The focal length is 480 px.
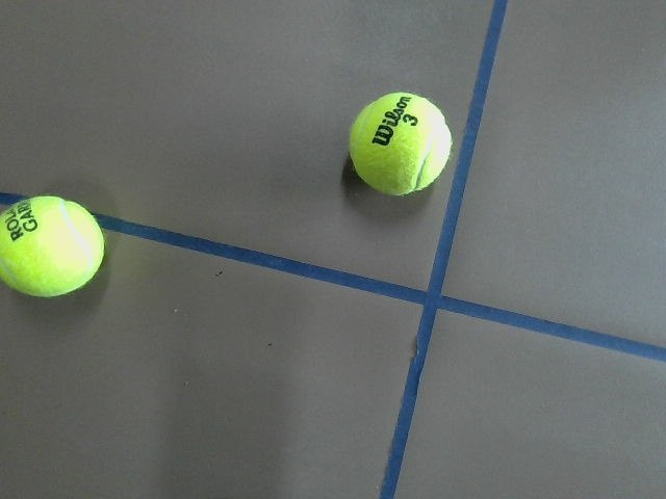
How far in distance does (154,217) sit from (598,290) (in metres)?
0.339

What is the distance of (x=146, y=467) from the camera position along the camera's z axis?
353 millimetres

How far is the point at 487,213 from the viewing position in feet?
1.197

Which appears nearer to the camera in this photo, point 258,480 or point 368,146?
point 368,146

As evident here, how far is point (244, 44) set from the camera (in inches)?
14.64

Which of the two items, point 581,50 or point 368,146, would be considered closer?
point 368,146

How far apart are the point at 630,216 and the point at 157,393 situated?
37.9 centimetres

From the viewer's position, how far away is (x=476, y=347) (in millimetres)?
359

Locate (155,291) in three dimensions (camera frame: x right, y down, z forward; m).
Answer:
(-0.134, 0.033, 0.360)

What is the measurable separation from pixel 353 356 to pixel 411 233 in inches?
4.01

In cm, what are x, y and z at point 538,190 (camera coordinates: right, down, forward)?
(15.5, -4.4, 36.6)

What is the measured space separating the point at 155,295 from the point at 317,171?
0.154 m

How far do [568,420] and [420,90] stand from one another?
27.1 centimetres

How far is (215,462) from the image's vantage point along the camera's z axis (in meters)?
0.353

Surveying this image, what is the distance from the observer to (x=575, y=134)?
368 millimetres

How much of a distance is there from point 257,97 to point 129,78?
0.100 m

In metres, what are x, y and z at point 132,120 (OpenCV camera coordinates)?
(-0.154, -0.098, 0.368)

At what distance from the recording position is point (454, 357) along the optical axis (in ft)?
1.177

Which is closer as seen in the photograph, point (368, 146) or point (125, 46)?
point (368, 146)

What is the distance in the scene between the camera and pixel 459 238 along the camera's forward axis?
0.364m

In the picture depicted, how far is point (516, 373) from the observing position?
14.10 inches
